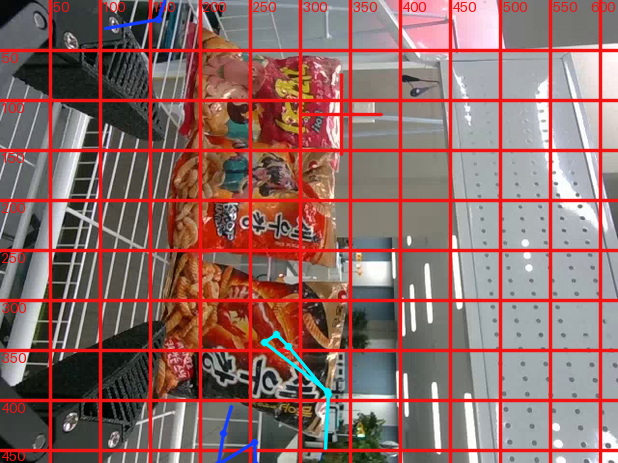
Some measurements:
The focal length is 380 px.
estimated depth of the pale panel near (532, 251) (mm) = 469
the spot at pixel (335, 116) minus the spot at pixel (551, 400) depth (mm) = 103
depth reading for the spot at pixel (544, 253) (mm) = 467
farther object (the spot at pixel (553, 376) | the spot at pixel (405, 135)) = spot at pixel (405, 135)
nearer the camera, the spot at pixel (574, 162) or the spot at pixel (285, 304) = spot at pixel (285, 304)
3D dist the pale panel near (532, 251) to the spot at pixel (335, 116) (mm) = 306
